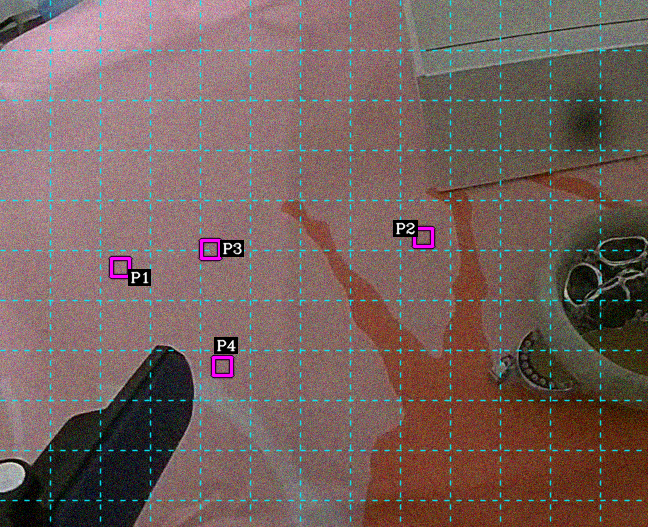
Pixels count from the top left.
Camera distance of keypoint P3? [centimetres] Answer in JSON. {"estimate_cm": 21}
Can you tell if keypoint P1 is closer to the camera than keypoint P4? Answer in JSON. {"estimate": false}
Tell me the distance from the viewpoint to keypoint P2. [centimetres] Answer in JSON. {"estimate_cm": 19}
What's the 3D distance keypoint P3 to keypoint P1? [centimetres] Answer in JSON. {"estimate_cm": 4}
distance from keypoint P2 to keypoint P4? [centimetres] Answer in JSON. {"estimate_cm": 7}
